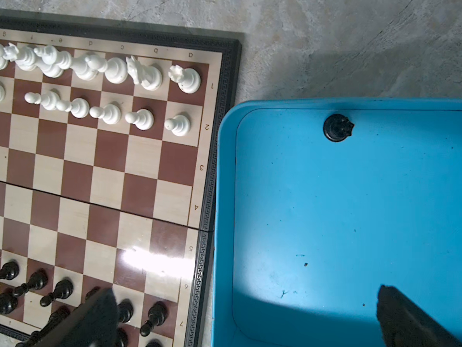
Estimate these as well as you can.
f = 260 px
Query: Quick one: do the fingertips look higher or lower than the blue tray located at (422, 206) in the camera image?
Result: In the camera image, the fingertips appear lower than the blue tray located at (422, 206).
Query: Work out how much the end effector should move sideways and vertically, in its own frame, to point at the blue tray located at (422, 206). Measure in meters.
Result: The in-plane displacement from the gripper axis to the blue tray located at (422, 206) amounts to 0.132 m right and 0.033 m down.
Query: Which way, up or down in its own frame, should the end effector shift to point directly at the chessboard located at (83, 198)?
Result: In the gripper's frame, pointing straight at the chessboard located at (83, 198) requires the gripper to move down.
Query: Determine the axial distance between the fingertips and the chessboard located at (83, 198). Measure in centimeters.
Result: 13.2 cm along the approach axis.
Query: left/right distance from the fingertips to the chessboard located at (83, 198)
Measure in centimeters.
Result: Maybe 14.2 cm left.
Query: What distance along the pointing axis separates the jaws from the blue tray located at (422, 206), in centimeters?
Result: The blue tray located at (422, 206) is 9.3 cm ahead.
